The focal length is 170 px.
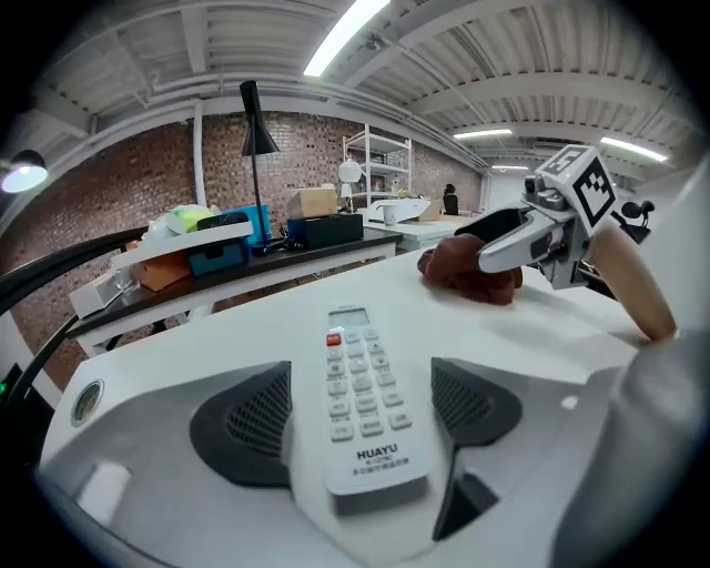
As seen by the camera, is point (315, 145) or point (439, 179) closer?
point (315, 145)

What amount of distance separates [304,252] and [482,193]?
7267mm

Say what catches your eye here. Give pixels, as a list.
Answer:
- black desk lamp (256,133)
- remote (363,398)

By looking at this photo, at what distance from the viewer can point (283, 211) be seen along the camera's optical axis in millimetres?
2184

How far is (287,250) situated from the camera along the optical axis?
463 millimetres

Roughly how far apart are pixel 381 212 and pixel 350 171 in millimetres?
315

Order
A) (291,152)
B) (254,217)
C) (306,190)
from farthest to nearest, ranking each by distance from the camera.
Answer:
(291,152), (254,217), (306,190)

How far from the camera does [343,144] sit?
2191 mm

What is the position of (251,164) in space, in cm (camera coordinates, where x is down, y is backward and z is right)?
(-151.7, -172.1, -140.9)

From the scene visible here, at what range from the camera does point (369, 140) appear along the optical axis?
6.618 ft

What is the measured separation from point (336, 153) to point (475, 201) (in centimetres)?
564.8

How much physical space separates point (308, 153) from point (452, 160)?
4143 millimetres

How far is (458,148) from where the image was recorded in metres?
3.30

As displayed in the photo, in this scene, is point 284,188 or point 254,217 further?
point 284,188

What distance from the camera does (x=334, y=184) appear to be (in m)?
2.44

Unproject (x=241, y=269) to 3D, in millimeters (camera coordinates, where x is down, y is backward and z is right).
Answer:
(-26, -346, -275)

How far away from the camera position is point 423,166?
3.37m

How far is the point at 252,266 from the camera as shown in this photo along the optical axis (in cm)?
35.5
